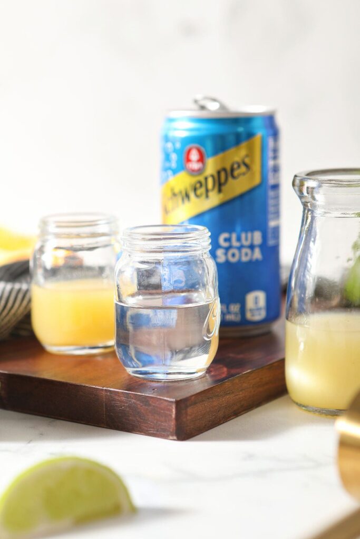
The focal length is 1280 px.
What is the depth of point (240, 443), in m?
0.52
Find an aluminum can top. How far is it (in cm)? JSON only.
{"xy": [219, 110], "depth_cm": 60.6}
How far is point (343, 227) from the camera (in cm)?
54.0
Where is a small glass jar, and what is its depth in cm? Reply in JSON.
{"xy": [166, 302], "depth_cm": 54.3}
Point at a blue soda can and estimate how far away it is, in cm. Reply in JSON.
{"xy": [229, 202], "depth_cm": 60.2}
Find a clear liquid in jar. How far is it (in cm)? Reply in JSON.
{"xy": [167, 336], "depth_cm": 54.1}
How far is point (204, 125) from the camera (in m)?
0.59
